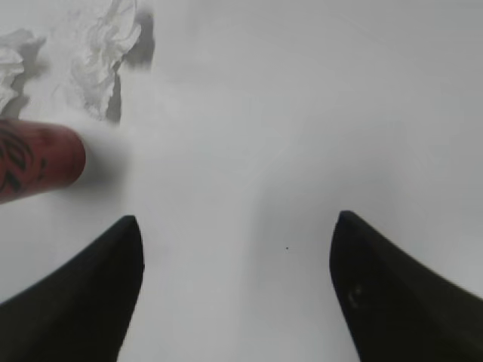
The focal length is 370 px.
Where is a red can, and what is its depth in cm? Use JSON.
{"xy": [34, 161], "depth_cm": 22.4}
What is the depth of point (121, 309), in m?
0.10
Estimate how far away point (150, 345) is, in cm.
31.8
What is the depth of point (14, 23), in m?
0.30
